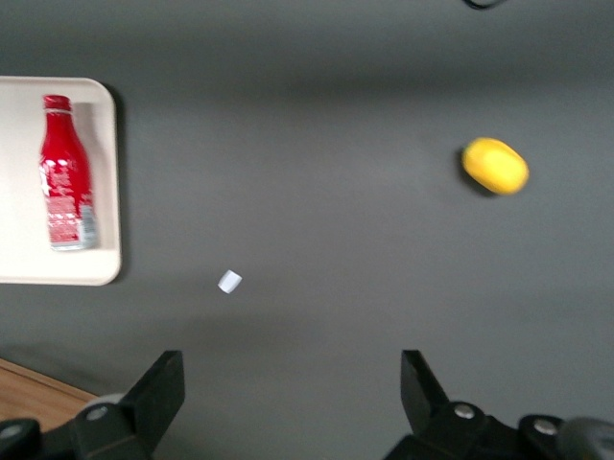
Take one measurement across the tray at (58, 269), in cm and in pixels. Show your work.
Actual span ≈ 27.2 cm
Opposite edges: (60, 78), (60, 284)
Span in the image = 284 - 78 = 206 px
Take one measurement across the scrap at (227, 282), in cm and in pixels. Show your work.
Actual span ≈ 3.2 cm
Opposite edges: (221, 290), (236, 273)
Span in the image = sqrt((236 - 221)^2 + (290 - 273)^2) = 23 px
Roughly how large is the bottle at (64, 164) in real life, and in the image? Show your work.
Actual span ≈ 19.2 cm
Opposite edges: (57, 95), (73, 249)
Span in the image = sqrt((73 - 57)^2 + (249 - 95)^2) = 155 px
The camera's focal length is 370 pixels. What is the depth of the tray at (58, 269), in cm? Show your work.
Depth = focal length * actual span / span in the image = 370 * 27.2 / 206 = 48.9 cm
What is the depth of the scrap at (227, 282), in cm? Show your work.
Depth = focal length * actual span / span in the image = 370 * 3.2 / 23 = 51.5 cm
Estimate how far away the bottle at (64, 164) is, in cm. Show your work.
Depth = focal length * actual span / span in the image = 370 * 19.2 / 155 = 45.8 cm
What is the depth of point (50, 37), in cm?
46.7
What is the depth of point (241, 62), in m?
0.469
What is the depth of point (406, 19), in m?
0.462
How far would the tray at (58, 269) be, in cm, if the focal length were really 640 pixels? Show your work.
Depth = focal length * actual span / span in the image = 640 * 27.2 / 206 = 84.5 cm
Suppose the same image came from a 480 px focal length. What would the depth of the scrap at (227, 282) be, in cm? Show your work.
Depth = focal length * actual span / span in the image = 480 * 3.2 / 23 = 66.8 cm
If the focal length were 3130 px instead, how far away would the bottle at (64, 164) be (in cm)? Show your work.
Depth = focal length * actual span / span in the image = 3130 * 19.2 / 155 = 387.7 cm
